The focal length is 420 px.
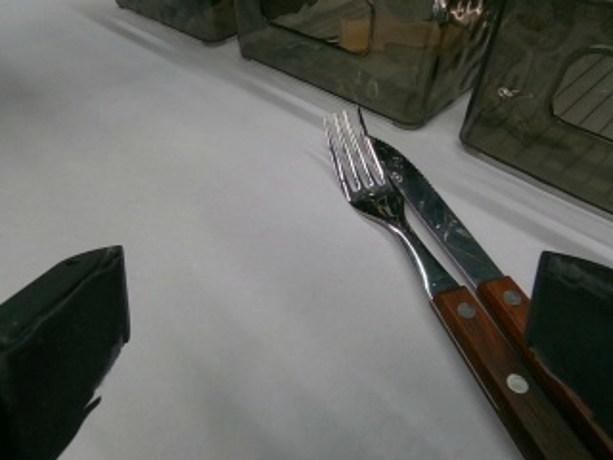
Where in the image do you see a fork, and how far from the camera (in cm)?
(385,211), 18.4 cm

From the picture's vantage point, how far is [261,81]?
0.882ft

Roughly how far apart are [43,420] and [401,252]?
0.451 feet

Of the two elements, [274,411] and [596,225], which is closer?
[274,411]

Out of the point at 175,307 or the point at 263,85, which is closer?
the point at 175,307

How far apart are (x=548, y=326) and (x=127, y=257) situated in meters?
0.153

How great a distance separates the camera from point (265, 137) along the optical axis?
0.228 metres

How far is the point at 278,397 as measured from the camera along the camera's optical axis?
0.434ft

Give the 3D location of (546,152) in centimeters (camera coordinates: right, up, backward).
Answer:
(10.4, 3.4, -18.5)

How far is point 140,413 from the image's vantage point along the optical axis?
129 millimetres

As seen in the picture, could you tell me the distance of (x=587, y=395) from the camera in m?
0.073

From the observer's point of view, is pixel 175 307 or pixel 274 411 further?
pixel 175 307

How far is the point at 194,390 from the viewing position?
5.27 inches

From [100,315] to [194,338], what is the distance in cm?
7.6

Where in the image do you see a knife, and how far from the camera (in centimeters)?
[437,225], 17.7 centimeters

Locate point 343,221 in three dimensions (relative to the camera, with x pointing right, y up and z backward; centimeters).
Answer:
(1.6, 0.4, -18.4)

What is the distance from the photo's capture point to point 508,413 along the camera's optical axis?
12.4 cm

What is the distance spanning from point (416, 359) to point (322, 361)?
1.22 inches

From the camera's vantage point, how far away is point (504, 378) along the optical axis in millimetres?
128
